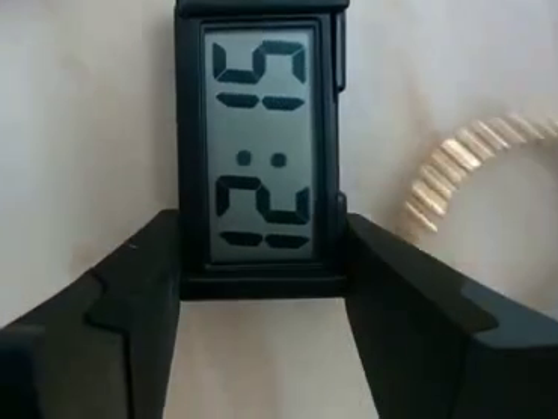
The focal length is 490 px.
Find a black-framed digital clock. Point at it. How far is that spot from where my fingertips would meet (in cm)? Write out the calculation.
Where the fingertips would meet: pixel (260, 232), depth ≈ 10.9 cm
Black-framed digital clock: pixel (260, 35), depth ≈ 9.6 cm
Ahead = object depth − fingertip depth = 9.6 − 10.9 = -1.3 cm
Right of the fingertips ≈ -0.1 cm
Down from the fingertips ≈ -4.1 cm
Straight-line distance = √(ahead² + right² + down²) = √((-1.3)² + (-0.1)² + (-4.1)²) = 4.3 cm
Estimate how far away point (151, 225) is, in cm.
9.8
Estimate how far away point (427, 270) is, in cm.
7.6
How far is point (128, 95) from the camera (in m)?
0.108
